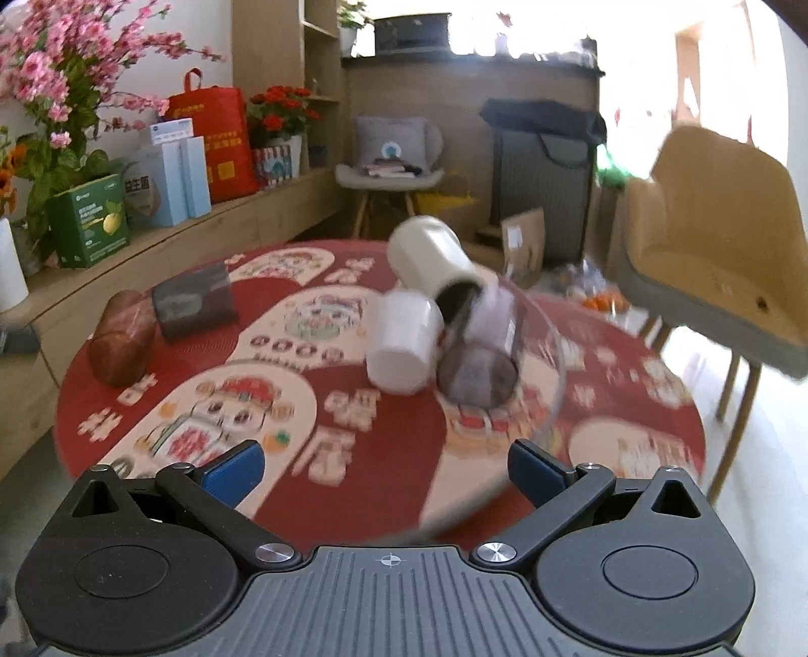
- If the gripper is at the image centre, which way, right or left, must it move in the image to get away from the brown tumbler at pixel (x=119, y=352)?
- Right
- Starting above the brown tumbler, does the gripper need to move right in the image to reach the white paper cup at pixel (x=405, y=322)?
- Yes
